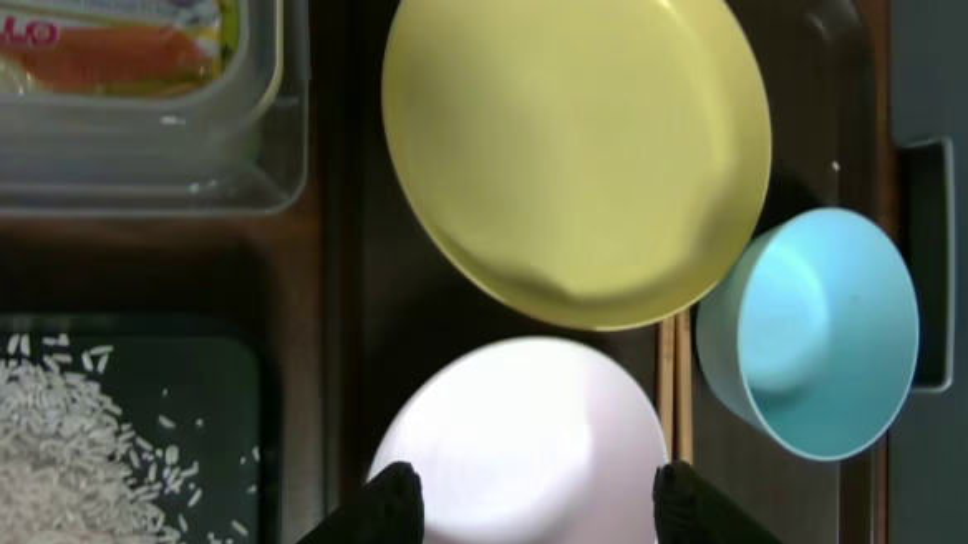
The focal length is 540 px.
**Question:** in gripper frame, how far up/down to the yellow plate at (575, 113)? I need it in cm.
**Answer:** Up by 4.0 centimetres.

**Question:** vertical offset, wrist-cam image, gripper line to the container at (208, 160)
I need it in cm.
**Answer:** Up by 3.4 centimetres.

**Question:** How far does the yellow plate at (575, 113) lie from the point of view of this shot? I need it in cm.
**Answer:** 25.1 centimetres.

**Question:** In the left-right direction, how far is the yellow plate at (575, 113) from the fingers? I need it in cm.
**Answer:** Right by 2.0 centimetres.

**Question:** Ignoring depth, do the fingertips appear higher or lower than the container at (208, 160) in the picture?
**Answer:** Lower.

